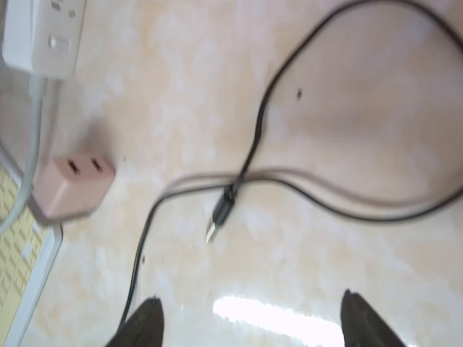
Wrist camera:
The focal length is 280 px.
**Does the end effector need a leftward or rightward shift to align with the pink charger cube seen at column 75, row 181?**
Left for the pink charger cube seen at column 75, row 181.

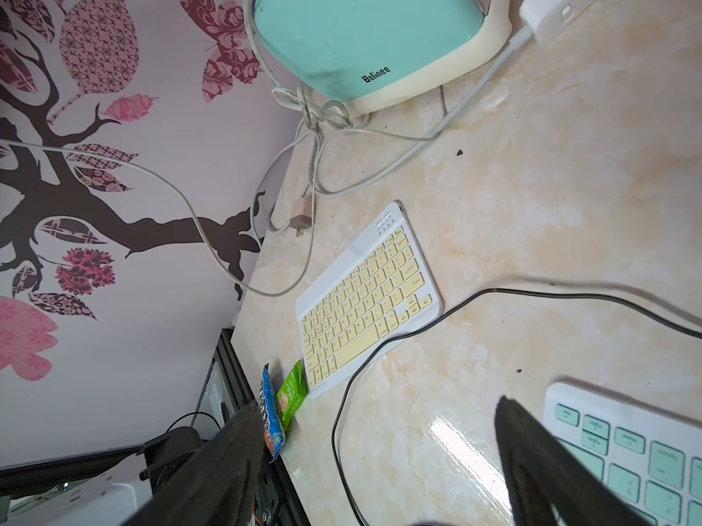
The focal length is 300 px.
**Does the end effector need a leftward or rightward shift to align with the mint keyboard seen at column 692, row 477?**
Right for the mint keyboard seen at column 692, row 477.

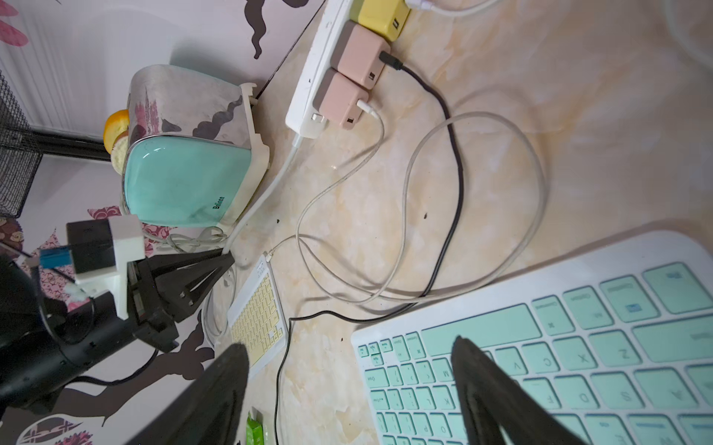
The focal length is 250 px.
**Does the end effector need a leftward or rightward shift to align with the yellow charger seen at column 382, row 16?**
Right for the yellow charger seen at column 382, row 16.

